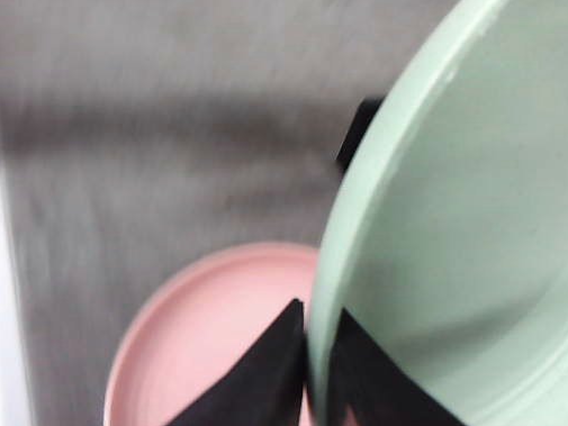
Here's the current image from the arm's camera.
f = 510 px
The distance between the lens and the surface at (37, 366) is 31.8cm.
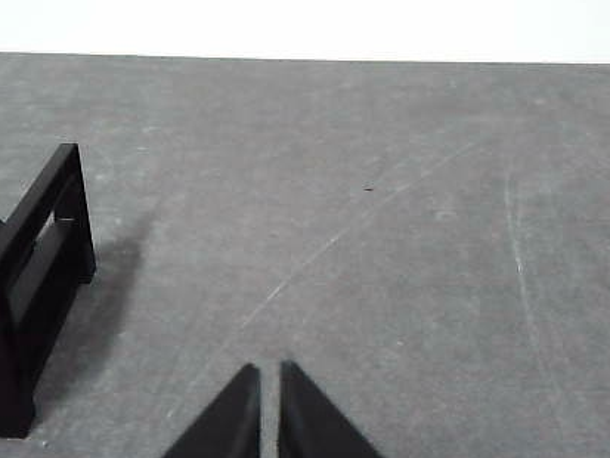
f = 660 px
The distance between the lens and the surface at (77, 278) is 34.7cm.
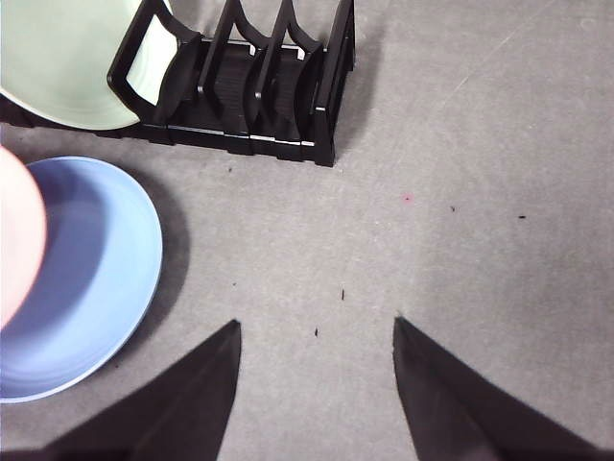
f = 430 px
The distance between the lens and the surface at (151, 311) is 34.5cm.
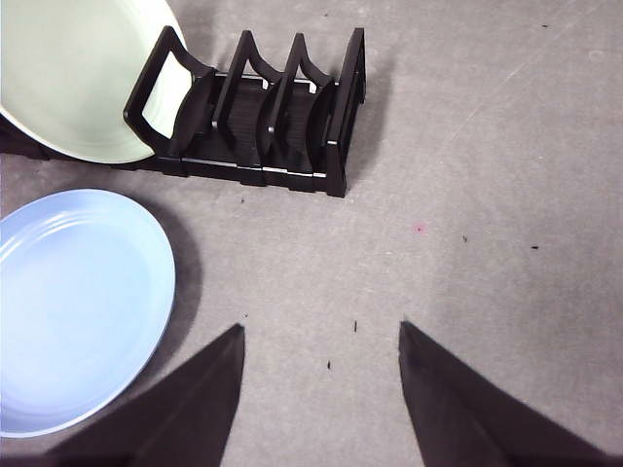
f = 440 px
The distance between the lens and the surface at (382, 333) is 33.5cm.
